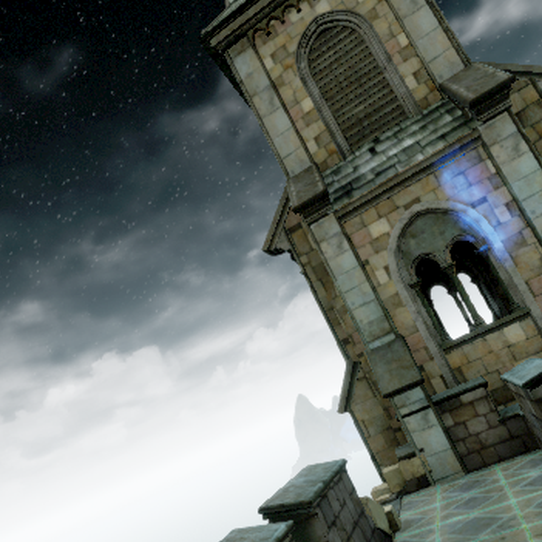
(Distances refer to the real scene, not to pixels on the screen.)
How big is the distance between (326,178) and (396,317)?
410 cm

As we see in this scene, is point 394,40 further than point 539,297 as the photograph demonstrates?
Yes

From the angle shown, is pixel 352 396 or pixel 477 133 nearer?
pixel 477 133

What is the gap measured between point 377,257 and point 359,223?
0.95 meters

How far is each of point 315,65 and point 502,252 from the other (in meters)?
6.99

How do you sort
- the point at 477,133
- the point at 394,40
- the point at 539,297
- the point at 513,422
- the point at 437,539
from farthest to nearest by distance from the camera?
the point at 394,40
the point at 477,133
the point at 539,297
the point at 513,422
the point at 437,539

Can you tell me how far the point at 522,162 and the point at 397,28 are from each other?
15.9 feet

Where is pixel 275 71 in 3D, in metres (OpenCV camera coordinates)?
(0.05, -5.30, 14.62)

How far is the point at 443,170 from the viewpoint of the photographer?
39.4 ft

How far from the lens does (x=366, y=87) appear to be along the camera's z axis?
45.2 feet

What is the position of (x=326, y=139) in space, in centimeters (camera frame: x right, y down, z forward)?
(139, -330, 1384)

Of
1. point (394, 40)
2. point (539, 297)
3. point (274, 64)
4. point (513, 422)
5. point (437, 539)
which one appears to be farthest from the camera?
point (274, 64)

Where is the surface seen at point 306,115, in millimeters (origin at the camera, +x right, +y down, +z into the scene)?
(879, -4015, 14127)

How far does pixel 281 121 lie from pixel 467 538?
1111 centimetres

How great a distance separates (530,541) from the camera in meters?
5.98

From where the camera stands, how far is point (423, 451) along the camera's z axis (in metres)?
10.6

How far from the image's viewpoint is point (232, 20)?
14897 millimetres

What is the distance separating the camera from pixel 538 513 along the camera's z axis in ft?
22.2

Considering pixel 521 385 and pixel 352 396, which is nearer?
pixel 521 385

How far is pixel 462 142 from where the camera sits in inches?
465

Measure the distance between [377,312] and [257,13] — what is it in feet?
29.3

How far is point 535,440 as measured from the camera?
1007 centimetres

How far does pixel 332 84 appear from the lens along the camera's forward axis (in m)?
14.1
